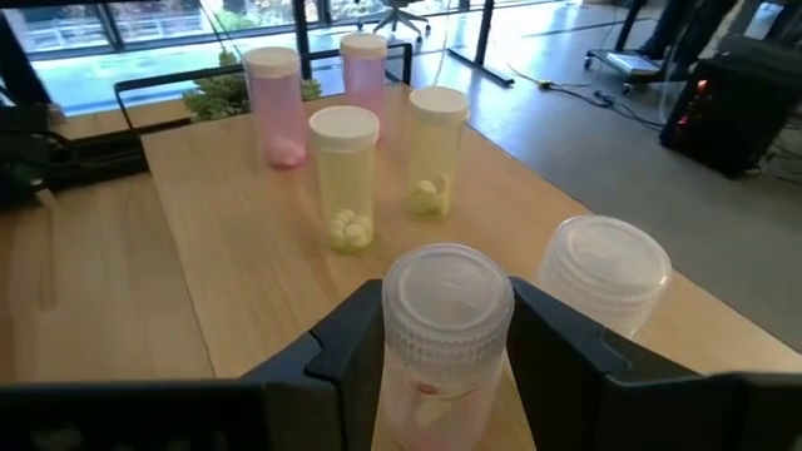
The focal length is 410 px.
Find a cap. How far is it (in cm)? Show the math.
Location: (446, 288)
Edge pixels: (447, 244), (447, 381)
Apparent size = 381 - 244 = 137 px
Physical size ≈ 3.2 cm
Depth = focal length · physical size / apparent size = 410 · 3.2 / 137 = 9.6 cm
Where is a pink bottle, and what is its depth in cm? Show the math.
Location: (271, 62)
Edge pixels: (269, 48), (283, 167)
Apparent size = √((283 - 269)² + (167 - 48)²) = 120 px
Physical size ≈ 6.3 cm
Depth = focal length · physical size / apparent size = 410 · 6.3 / 120 = 21.5 cm
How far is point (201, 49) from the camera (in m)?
3.009
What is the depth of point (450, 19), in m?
3.735
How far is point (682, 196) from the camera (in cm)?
198.7
